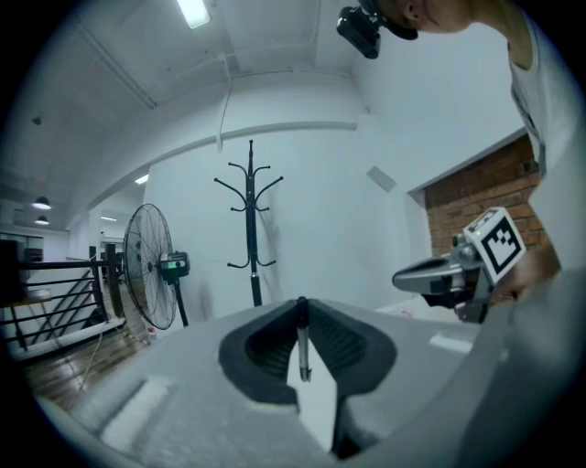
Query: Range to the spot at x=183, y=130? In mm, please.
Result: Somewhere near 1003 mm.
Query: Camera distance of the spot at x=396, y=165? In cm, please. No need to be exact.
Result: Depth: 83 cm.
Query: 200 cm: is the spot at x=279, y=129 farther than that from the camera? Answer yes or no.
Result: no
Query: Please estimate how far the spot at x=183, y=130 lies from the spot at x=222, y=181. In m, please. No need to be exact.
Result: The distance is about 0.90 m.
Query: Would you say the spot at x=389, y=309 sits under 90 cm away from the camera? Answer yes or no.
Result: yes
